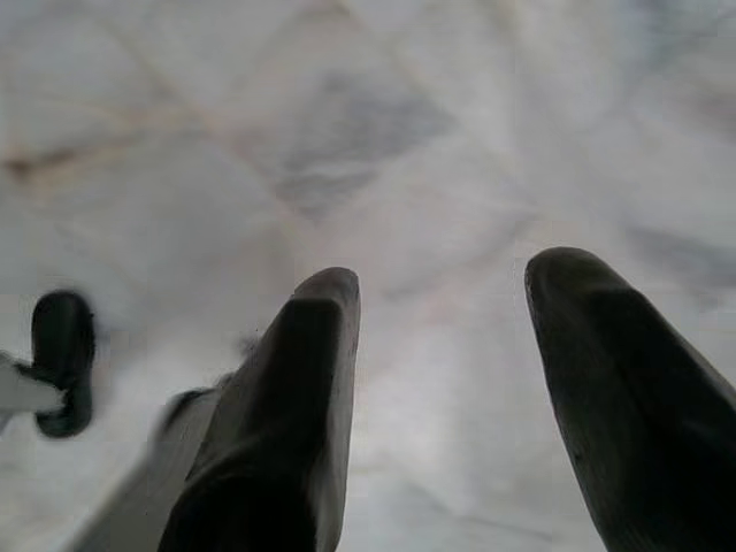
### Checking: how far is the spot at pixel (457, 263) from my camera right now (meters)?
0.636 m

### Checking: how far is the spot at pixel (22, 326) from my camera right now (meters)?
0.622 m

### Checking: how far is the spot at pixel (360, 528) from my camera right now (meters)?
0.645 m

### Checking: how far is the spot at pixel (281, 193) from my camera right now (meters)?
0.629 m

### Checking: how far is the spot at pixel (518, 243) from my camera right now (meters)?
0.643 m

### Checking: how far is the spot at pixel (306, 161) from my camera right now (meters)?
0.628 m

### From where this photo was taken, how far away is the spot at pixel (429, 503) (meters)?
0.646 m

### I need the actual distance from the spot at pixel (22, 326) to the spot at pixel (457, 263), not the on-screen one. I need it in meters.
0.594 m

